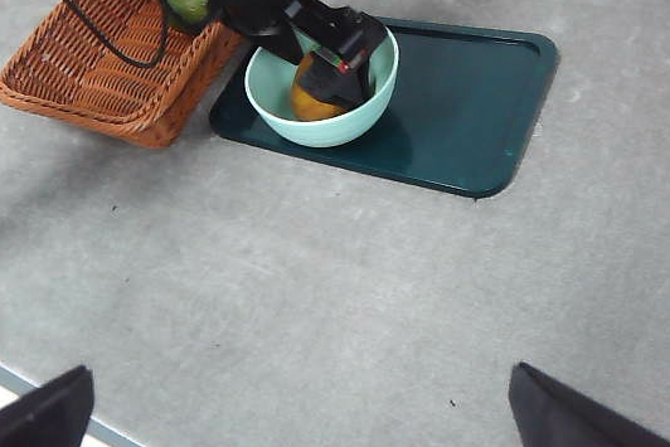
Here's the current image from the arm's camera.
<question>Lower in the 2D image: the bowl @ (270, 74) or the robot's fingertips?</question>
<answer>the robot's fingertips</answer>
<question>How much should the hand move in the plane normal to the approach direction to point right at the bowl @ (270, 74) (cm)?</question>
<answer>left by 2.5 centimeters; up by 3.5 centimeters</answer>
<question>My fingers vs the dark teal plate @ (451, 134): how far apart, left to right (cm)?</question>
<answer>right by 11.7 centimeters</answer>
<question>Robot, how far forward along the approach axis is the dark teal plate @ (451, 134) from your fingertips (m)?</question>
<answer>0.340 meters</answer>
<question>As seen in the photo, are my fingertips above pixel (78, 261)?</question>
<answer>no</answer>
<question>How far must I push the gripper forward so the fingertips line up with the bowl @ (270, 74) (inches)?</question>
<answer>15.0 inches</answer>
